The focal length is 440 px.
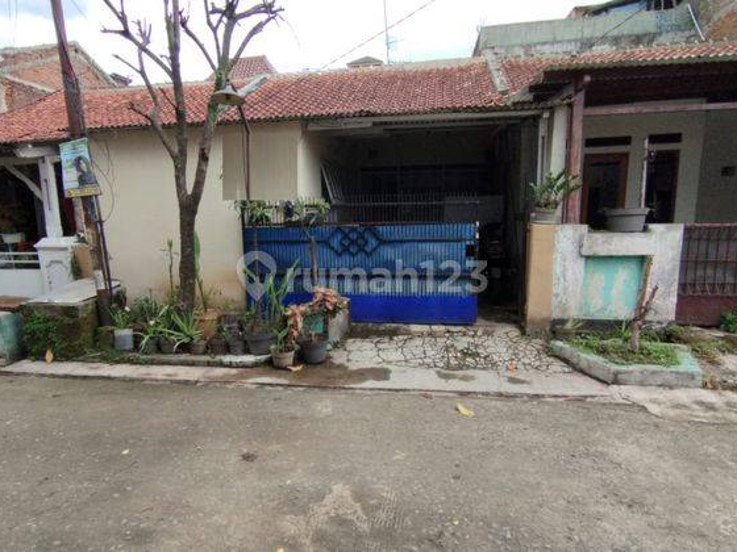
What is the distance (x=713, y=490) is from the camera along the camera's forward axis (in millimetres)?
2975

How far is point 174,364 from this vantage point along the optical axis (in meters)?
5.50

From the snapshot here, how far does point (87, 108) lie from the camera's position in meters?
8.43

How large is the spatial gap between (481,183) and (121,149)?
783cm

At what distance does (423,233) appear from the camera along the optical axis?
638 centimetres

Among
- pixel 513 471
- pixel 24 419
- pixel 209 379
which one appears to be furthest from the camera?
pixel 209 379

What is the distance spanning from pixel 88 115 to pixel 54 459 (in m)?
6.79

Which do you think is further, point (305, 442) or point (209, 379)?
point (209, 379)

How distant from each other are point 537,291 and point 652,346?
144 cm

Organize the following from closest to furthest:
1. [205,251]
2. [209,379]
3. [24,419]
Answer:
1. [24,419]
2. [209,379]
3. [205,251]

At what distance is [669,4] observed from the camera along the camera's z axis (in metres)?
13.9

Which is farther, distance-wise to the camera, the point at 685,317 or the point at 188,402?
the point at 685,317

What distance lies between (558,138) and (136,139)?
21.5ft

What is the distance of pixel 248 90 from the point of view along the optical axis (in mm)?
5433

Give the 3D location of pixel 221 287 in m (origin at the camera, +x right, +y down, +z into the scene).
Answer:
(-2.44, 0.18, 7.26)

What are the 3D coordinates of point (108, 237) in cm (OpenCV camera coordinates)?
(-447, -67, 748)

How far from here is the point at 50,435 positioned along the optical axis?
3819 millimetres

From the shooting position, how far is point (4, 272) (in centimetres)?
751

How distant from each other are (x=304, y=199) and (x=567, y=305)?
161 inches

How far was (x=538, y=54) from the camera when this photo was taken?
9385mm

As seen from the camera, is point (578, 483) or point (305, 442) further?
point (305, 442)

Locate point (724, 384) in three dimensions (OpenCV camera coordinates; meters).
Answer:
(3.74, 1.14, 4.69)

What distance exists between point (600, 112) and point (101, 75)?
50.5ft
